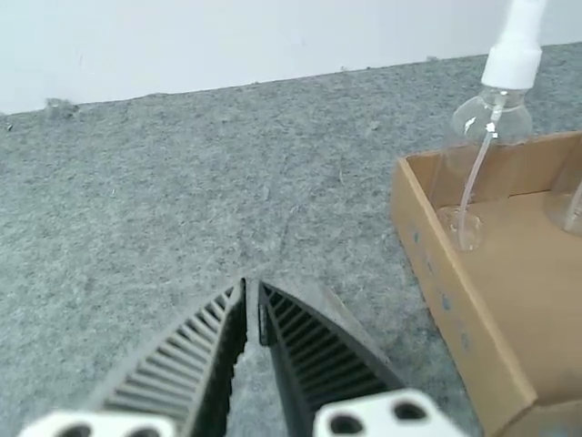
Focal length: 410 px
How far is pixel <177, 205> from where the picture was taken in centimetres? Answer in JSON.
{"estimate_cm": 39.0}
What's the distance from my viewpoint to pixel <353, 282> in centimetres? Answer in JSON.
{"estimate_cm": 31.8}
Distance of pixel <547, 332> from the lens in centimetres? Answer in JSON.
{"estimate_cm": 27.1}
